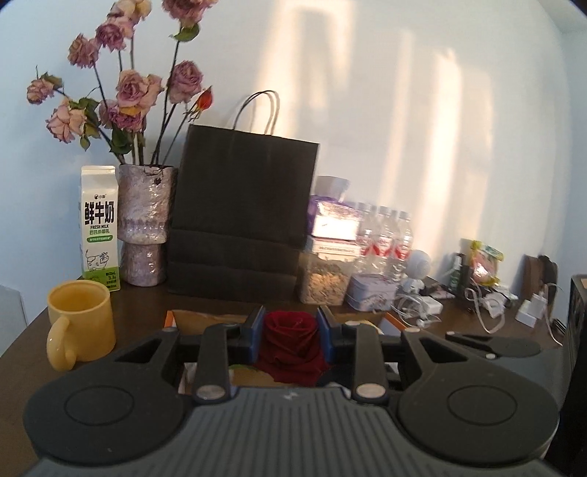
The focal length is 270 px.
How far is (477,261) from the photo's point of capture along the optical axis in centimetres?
77.6

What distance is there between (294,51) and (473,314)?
0.84 metres

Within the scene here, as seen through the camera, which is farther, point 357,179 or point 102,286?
point 357,179

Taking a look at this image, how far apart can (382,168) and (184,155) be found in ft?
1.57

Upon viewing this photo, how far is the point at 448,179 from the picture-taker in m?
0.71

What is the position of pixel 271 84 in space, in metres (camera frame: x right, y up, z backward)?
(-0.047, 0.367, -0.551)

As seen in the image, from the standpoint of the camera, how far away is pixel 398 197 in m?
0.69

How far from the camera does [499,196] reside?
30.84 inches

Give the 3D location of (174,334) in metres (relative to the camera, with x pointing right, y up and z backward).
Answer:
(-0.043, -0.033, -0.091)

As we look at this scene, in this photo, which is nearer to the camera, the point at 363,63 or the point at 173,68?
the point at 173,68

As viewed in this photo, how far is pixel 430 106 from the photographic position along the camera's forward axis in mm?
646

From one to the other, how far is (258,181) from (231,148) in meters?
0.08

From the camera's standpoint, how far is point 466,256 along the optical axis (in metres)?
0.78

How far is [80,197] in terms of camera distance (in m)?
0.37

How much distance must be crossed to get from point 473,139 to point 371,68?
415 millimetres

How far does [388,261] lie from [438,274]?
254mm

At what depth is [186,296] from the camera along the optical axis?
512 mm

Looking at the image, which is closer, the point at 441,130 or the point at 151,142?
the point at 151,142

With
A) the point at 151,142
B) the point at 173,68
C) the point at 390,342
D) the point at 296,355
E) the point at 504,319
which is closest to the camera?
the point at 390,342

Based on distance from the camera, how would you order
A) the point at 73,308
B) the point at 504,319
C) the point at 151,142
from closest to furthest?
1. the point at 73,308
2. the point at 151,142
3. the point at 504,319

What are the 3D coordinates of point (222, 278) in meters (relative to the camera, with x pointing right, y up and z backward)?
(-0.136, -0.066, -0.525)

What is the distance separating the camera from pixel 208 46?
491 millimetres

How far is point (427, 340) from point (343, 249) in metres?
0.44
